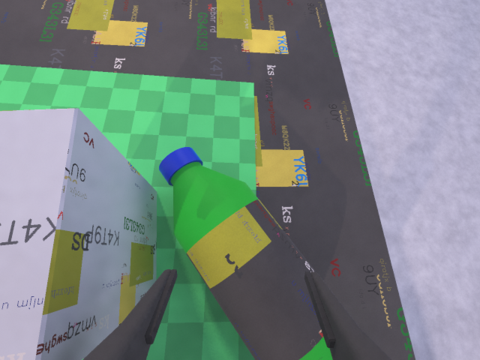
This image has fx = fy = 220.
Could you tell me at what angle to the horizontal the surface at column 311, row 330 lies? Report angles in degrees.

5

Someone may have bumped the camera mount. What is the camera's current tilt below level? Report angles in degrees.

70

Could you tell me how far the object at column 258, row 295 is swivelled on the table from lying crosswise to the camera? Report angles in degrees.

53

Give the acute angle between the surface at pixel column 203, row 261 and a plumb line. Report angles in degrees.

40

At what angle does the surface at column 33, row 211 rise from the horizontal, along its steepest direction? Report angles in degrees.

0

